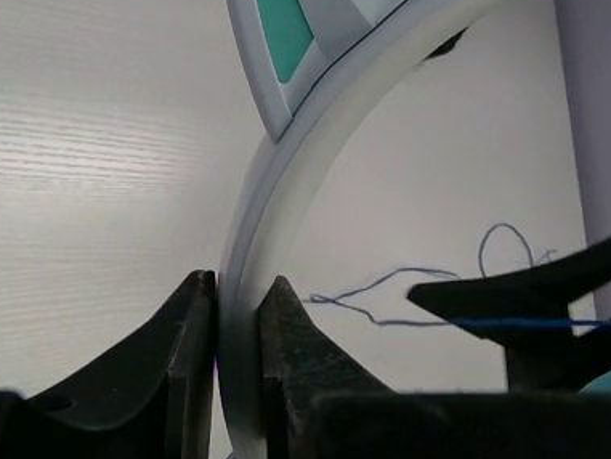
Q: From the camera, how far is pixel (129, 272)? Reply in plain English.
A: The range from the camera to pixel (129, 272) is 0.419 m.
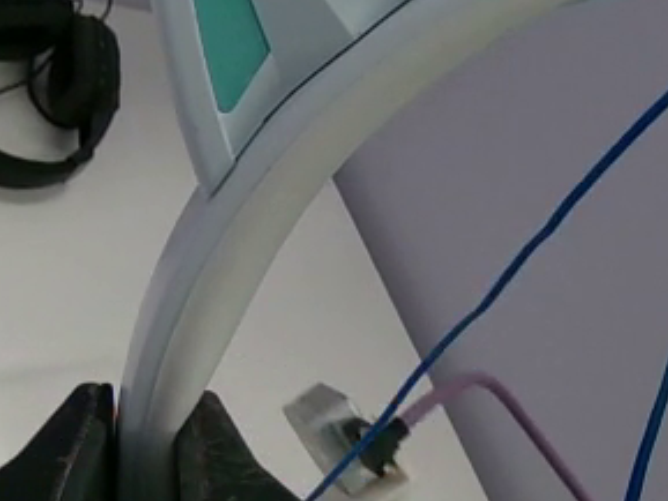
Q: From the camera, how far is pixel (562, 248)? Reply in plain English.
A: The range from the camera to pixel (562, 248) is 0.822 m.
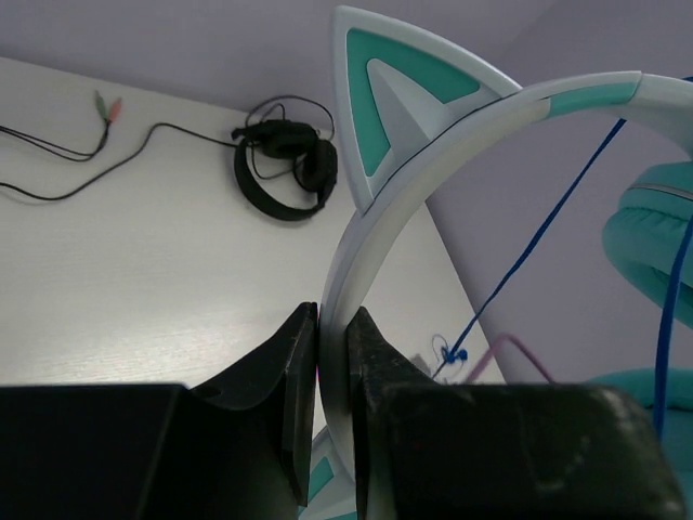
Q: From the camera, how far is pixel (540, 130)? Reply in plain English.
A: The range from the camera to pixel (540, 130) is 0.764 m.
